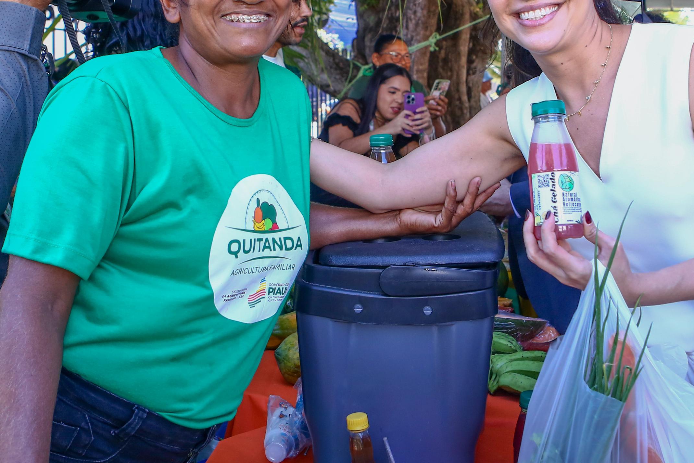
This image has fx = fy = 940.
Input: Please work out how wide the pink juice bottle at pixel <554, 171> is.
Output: Approximately 62 millimetres
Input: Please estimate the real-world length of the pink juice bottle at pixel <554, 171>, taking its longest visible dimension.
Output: Approximately 172 millimetres
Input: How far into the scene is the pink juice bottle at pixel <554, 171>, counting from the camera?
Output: Approximately 1150 millimetres
